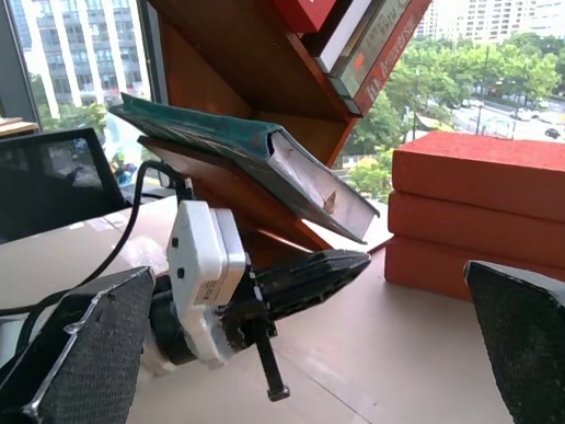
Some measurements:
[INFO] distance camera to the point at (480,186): 0.413 meters
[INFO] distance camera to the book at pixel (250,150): 0.272 meters
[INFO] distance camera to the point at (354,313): 0.431 meters
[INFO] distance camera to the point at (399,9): 0.401 meters
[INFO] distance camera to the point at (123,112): 0.392 meters
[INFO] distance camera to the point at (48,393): 0.058 meters
